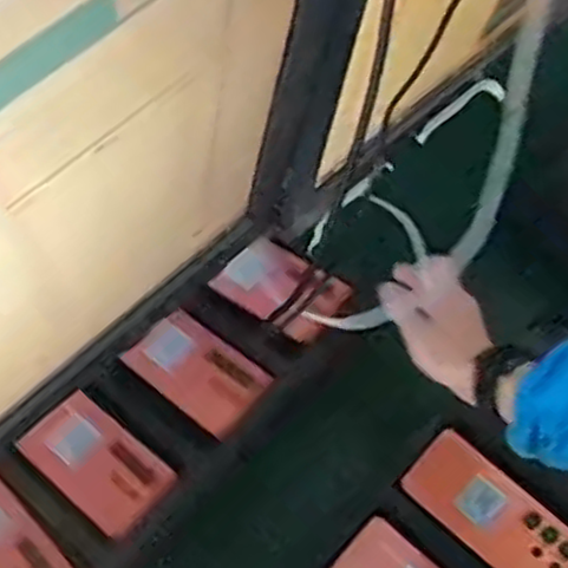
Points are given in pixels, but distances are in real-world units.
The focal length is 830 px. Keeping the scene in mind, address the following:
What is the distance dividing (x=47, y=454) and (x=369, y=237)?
34.6 cm

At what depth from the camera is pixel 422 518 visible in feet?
2.46

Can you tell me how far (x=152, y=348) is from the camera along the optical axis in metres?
0.79

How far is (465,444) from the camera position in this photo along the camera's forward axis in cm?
78.0

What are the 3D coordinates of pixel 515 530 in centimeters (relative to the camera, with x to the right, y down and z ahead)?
(20.9, 22.3, 74.7)

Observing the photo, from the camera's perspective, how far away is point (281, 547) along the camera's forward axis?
28.82 inches

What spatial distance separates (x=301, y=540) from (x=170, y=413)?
164 millimetres

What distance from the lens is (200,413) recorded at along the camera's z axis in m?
0.76

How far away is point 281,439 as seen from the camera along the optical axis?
760 mm

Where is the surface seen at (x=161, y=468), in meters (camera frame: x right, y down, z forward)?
(-0.110, 0.165, 0.736)

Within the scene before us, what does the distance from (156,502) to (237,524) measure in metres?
0.07

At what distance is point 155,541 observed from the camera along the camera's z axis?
2.352 feet

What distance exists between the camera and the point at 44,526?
2.298 feet

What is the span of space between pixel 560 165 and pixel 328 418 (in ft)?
1.04

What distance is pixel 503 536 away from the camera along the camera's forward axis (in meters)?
0.74

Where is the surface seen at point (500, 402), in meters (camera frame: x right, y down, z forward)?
(0.164, 0.090, 0.633)

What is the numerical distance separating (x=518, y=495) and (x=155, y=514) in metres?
0.33

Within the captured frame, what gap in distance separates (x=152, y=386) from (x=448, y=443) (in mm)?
282
